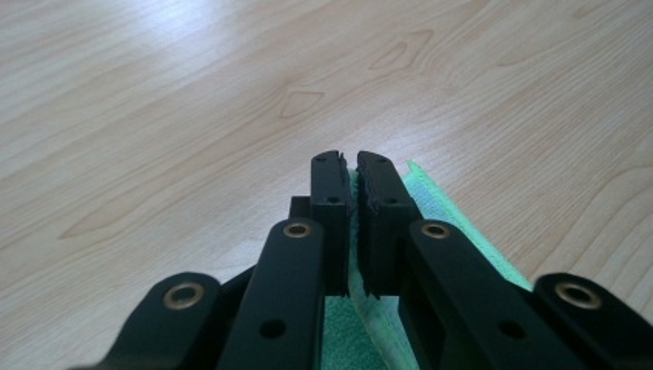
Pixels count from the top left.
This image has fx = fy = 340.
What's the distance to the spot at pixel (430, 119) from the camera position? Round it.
Looks like 20 cm.

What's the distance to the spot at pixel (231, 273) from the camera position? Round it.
Looks like 16 cm.

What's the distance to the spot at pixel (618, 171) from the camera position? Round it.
Looks like 20 cm.

